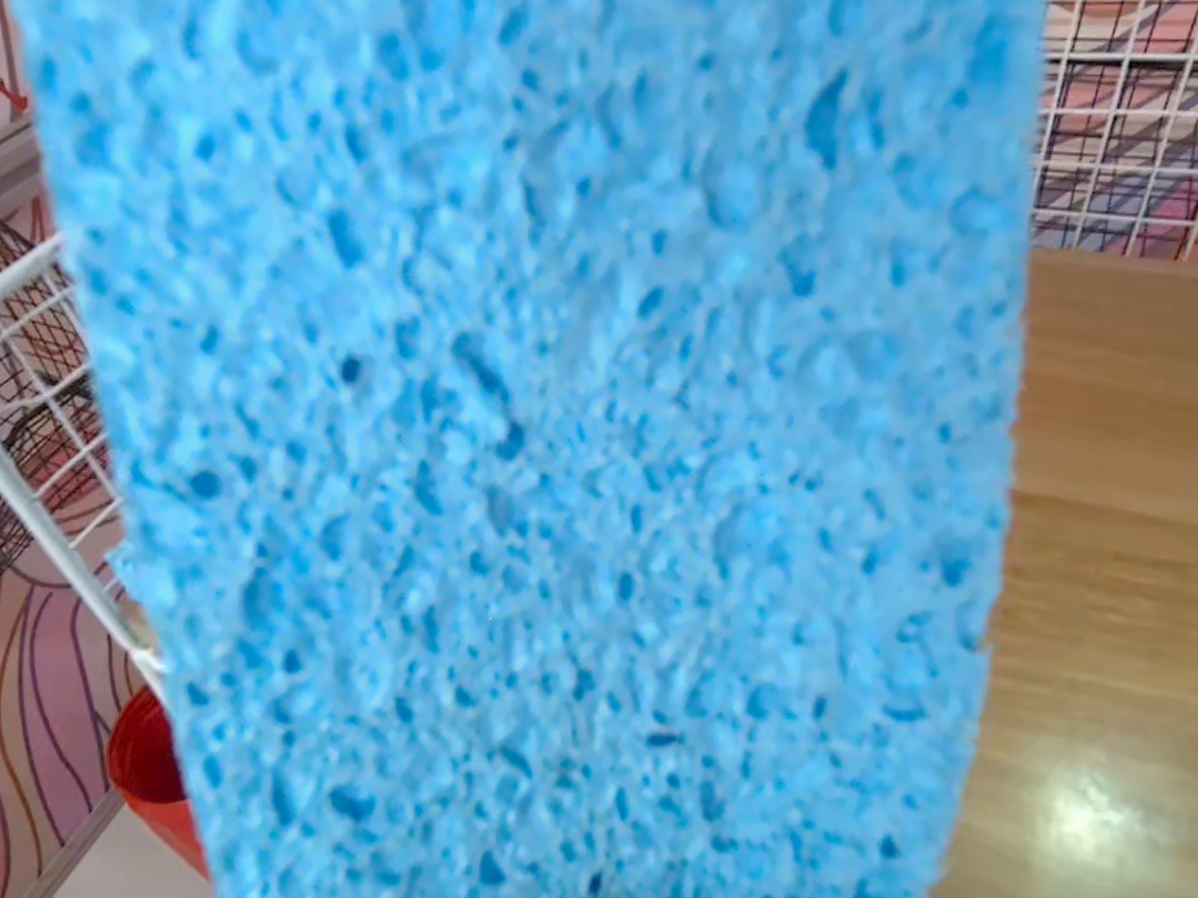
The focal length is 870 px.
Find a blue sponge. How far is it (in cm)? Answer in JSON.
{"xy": [546, 231], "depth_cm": 5.7}
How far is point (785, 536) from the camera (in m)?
0.066
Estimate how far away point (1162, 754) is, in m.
0.141
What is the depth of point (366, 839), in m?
0.070
